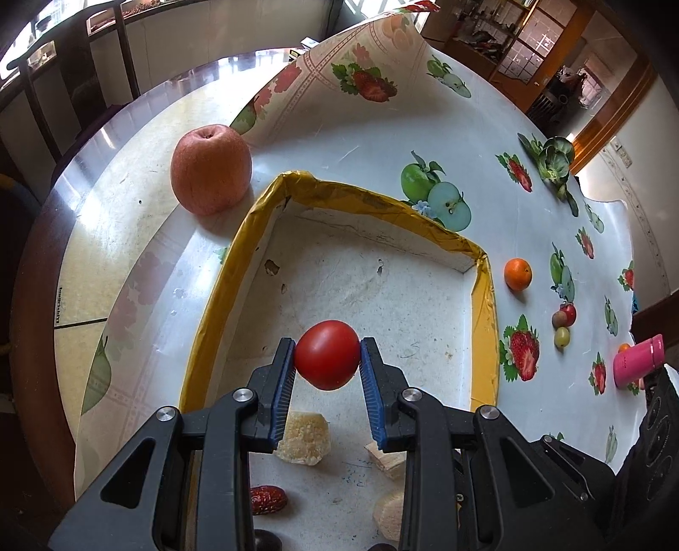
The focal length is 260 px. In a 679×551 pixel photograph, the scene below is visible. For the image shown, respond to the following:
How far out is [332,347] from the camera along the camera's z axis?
0.357 feet

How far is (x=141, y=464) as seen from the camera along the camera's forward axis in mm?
46

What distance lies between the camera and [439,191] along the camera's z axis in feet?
0.836

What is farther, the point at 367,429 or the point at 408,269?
the point at 408,269

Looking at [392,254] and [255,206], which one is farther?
[392,254]

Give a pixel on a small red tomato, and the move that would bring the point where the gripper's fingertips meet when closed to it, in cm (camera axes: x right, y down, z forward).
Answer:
(327, 355), offset (0.1, -0.2, -2.3)

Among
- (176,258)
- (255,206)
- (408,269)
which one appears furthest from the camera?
(408,269)

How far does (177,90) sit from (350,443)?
553 millimetres

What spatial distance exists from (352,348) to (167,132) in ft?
1.197

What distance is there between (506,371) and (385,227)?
18.6cm

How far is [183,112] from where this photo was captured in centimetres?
29.3

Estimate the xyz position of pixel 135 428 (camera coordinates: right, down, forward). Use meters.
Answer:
(-0.131, 0.104, 0.121)

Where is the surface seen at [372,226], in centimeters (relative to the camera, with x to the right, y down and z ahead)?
(3.7, -4.1, 20.6)

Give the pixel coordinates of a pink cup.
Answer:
[639,360]

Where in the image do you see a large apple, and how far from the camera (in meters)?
[211,170], 0.161 meters

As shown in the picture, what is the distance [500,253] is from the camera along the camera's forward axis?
0.252 metres

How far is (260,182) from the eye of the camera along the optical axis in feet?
0.725

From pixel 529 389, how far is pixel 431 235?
202mm

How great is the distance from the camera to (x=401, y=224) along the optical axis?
20.0 centimetres

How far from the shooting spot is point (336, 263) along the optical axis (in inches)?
7.91
